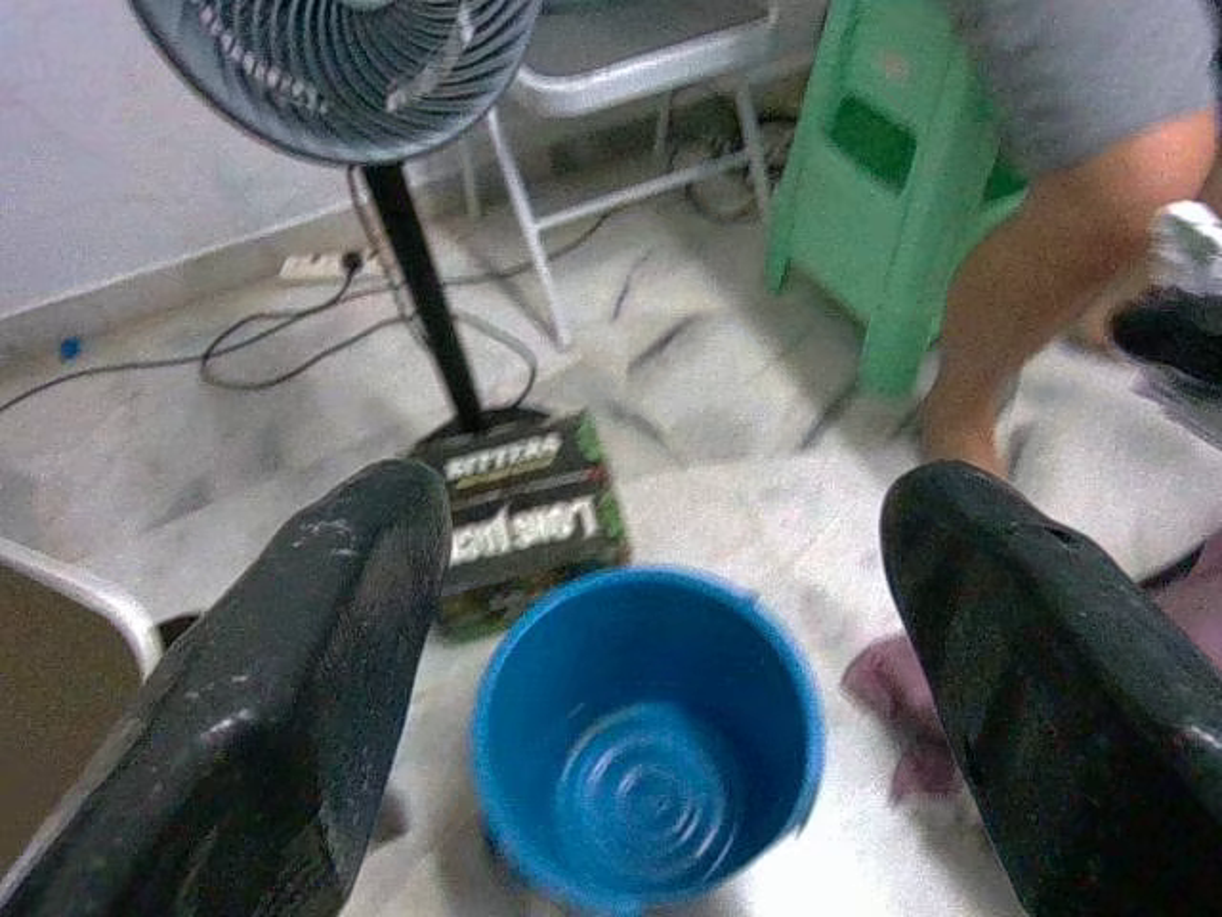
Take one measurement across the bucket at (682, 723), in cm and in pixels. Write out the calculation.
Real size: about 26.8 cm
Opposite edges: (474, 788), (813, 684)
Apparent size = sqrt((813 - 474)^2 + (788 - 684)^2) = 355 px
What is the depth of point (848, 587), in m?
0.907
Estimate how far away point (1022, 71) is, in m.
0.645
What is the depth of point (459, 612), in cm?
82.2
